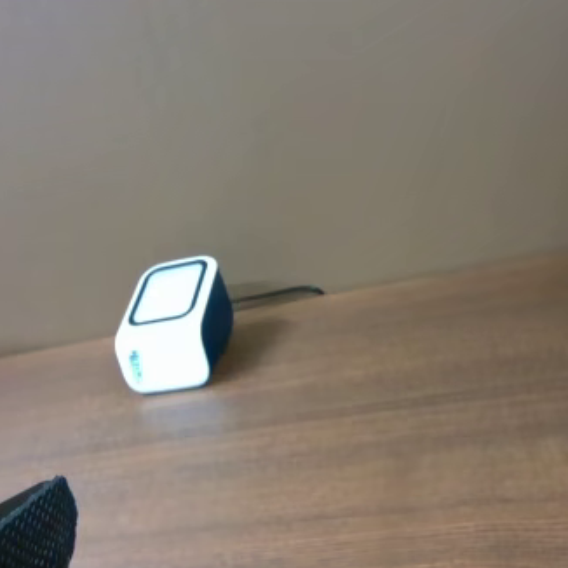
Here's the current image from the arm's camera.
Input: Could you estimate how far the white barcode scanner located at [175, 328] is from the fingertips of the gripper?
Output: Close to 44.4 centimeters.
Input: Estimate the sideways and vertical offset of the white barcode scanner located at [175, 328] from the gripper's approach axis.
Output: You'd move 15.8 centimeters to the left and 16.2 centimeters down.
